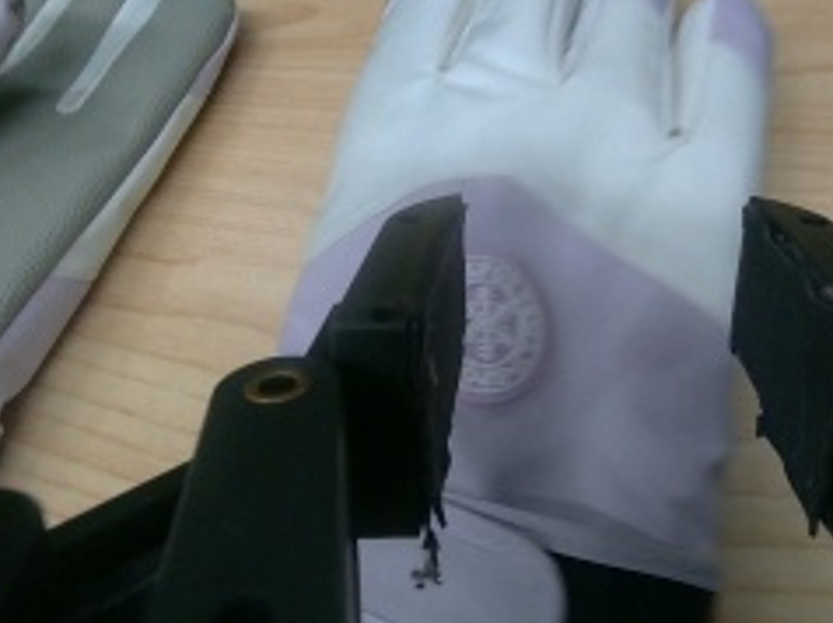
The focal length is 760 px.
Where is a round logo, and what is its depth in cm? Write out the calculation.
Location: (505, 309)
Edge pixels: (500, 402), (507, 265)
Apparent size = √((507 - 500)² + (402 - 265)²) = 137 px
True size ≈ 2.7 cm
Depth = focal length · true size / apparent size = 760 · 2.7 / 137 = 15.0 cm
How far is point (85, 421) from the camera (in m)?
0.191
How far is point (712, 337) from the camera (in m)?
0.145
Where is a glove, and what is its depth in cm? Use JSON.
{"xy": [568, 110], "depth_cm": 17.2}
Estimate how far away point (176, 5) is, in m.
0.233
